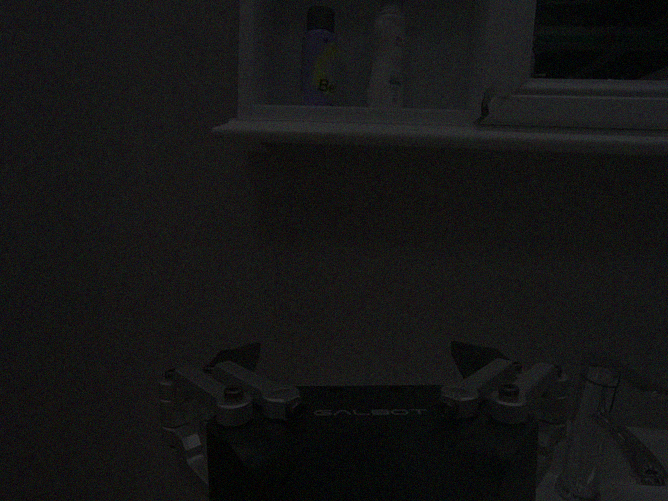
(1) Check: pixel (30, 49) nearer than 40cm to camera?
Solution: no
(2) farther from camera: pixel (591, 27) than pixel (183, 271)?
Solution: no
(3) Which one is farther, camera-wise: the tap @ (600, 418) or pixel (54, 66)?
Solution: My answer is pixel (54, 66).
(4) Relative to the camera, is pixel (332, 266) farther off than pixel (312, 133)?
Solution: yes
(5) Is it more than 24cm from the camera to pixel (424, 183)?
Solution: yes
